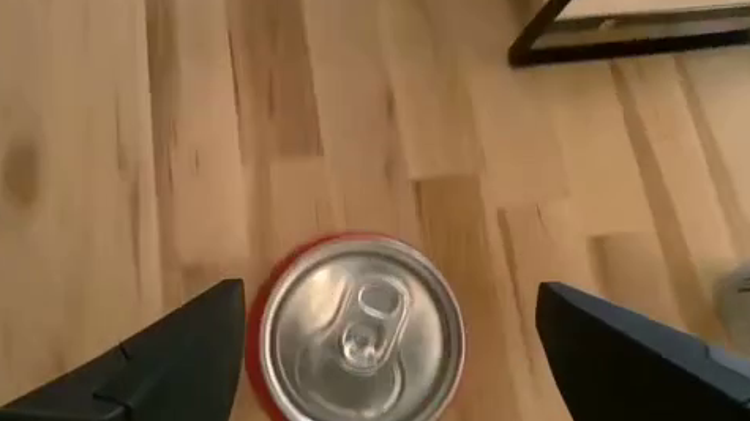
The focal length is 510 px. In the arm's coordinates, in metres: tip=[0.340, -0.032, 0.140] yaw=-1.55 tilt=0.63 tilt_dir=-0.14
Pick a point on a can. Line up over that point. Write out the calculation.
Can: pixel (354, 357)
Spot straight below the gripper: (385, 311)
Error right in the image ≈ -0.008 m
Error up in the image ≈ -0.012 m
Image right, in the arm's axes = (cos(yaw), sin(yaw)) = (cos(-1.55), sin(-1.55)) = (0.021, -1.000)
Image up, in the arm's axes = (-sin(yaw), cos(yaw)) = (1.000, 0.021)
Move = error right * image right + error up * image up = -0.008 * (0.021, -1.000) + (-0.012) * (1.000, 0.021) = (-0.012, 0.008) m
New position = tip + move = (0.340, -0.032) + (-0.012, 0.008) = (0.328, -0.024) m
Distance to move = sqrt((-0.012)^2 + 0.008^2) = 0.014 m
Already lined up (within 0.02 m)? 0.014 < 0.02, so yes
